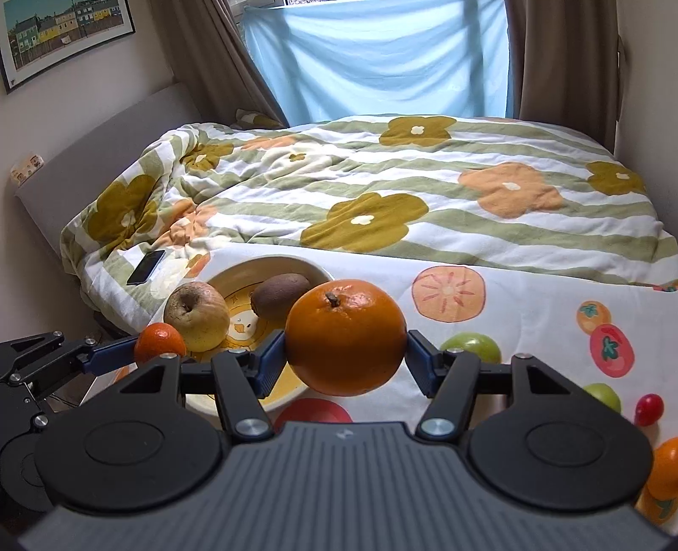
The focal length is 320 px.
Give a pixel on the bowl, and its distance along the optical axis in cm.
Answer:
(237, 271), 36.7 cm

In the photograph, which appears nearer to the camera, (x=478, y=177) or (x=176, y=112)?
(x=478, y=177)

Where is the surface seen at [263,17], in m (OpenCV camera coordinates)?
(-0.406, -1.244, 1.205)

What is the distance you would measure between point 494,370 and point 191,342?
0.272m

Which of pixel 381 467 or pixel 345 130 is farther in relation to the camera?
pixel 345 130

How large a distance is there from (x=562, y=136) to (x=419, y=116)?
0.565 metres

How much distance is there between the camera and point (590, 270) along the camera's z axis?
47.8cm

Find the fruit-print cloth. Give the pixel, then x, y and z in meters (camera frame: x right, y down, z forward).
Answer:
(508, 305), at (0.170, 0.044, 0.292)

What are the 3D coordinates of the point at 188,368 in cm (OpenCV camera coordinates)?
(-4.8, 3.3, 8.5)

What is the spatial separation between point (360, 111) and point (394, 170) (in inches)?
30.15

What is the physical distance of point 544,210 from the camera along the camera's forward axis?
651mm

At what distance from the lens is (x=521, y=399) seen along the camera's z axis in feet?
0.205

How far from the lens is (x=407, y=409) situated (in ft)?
0.787

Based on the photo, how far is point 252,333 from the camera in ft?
1.056

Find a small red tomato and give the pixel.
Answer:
(648,409)

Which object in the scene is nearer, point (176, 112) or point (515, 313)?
point (515, 313)

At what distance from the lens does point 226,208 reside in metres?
0.945

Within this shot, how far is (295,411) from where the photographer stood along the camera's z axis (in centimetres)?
25.6

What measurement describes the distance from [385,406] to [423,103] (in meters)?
1.458

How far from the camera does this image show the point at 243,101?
1542mm
